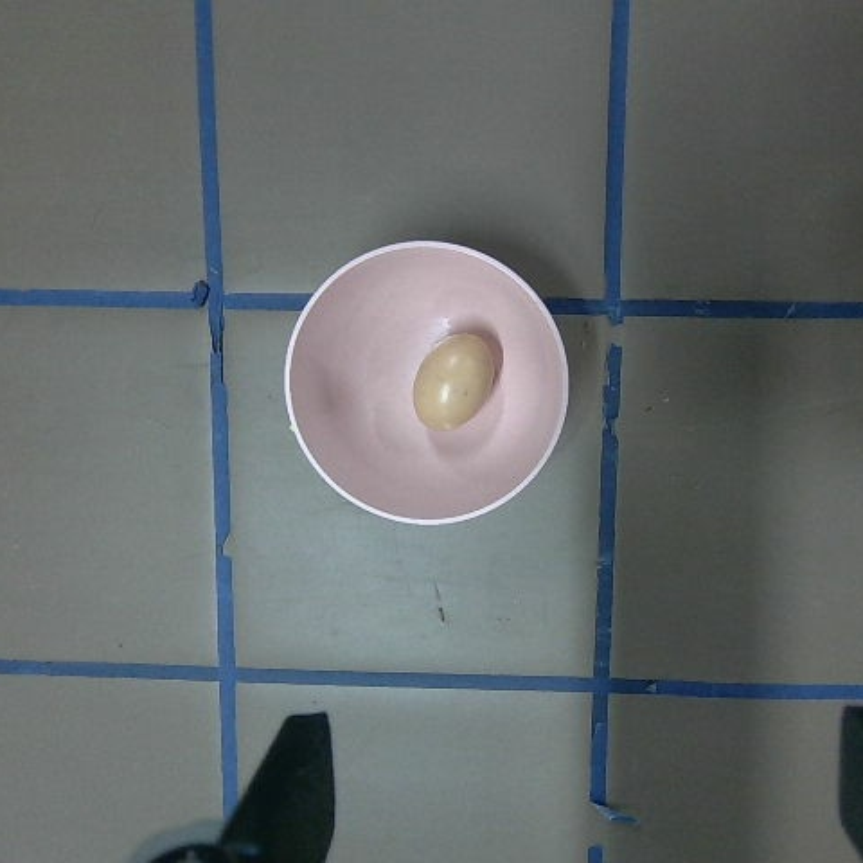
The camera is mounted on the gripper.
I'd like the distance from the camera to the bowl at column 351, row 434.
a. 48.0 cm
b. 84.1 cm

a

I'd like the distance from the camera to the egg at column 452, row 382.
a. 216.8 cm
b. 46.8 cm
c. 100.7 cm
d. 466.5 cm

b

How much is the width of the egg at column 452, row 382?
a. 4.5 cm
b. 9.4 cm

a

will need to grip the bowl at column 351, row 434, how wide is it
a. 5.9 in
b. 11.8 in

a

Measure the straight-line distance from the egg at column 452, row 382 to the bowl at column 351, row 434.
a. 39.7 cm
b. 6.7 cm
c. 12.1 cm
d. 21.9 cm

b

